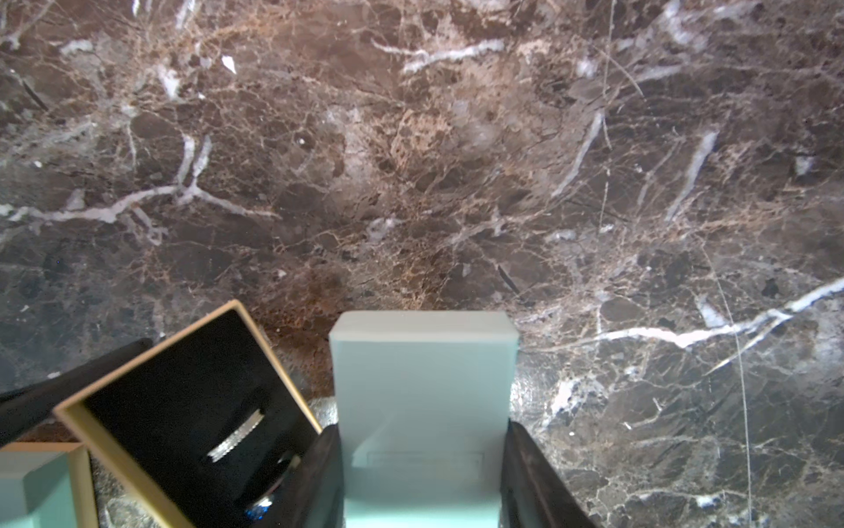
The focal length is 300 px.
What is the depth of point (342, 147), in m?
0.145
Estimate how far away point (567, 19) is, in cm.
13.6
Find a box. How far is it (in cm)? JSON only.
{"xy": [206, 389], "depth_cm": 10.3}
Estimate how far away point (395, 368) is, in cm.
8.3
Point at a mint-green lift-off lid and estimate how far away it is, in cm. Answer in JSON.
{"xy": [423, 367], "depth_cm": 8.3}
